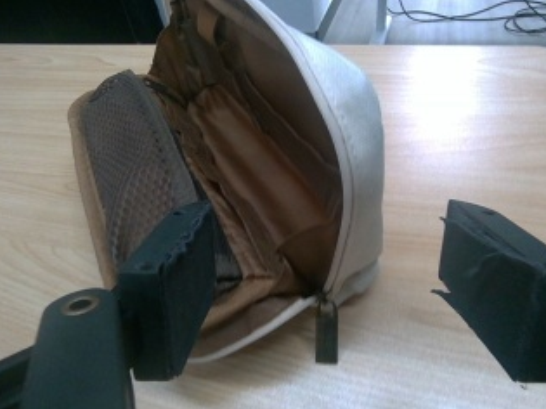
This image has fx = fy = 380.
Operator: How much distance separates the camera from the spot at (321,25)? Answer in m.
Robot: 1.692 meters.
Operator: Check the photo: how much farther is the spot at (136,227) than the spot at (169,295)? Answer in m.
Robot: 0.092 meters.
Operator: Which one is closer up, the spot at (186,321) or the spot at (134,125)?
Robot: The spot at (186,321).
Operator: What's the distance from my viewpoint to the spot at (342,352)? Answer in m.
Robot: 0.165 meters.
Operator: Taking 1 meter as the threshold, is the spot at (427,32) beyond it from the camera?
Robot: Yes.
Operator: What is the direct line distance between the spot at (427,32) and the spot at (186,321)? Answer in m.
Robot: 1.871 meters.
